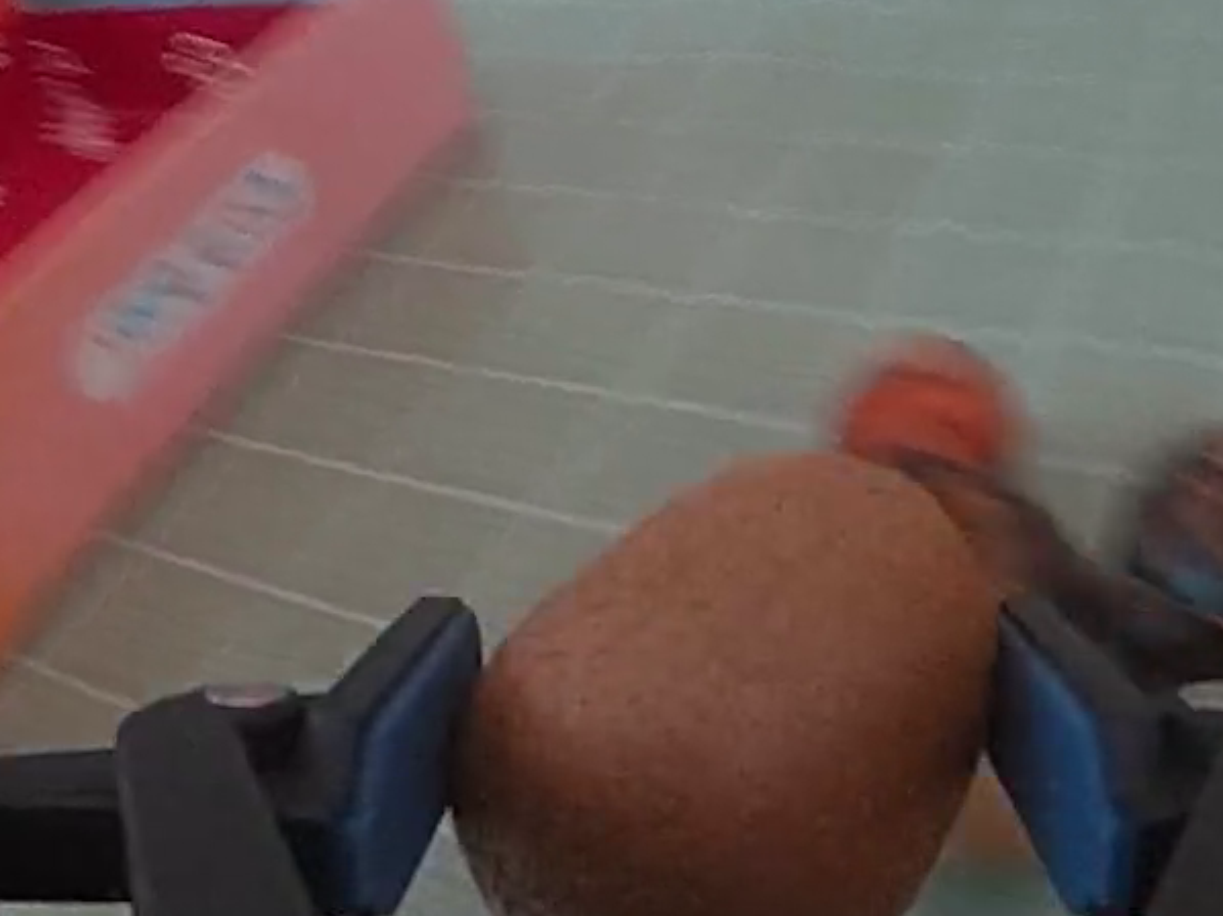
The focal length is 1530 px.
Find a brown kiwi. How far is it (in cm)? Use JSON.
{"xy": [718, 757], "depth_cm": 10.7}
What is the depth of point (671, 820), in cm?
10.5
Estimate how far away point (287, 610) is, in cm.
26.2
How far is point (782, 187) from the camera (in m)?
0.356
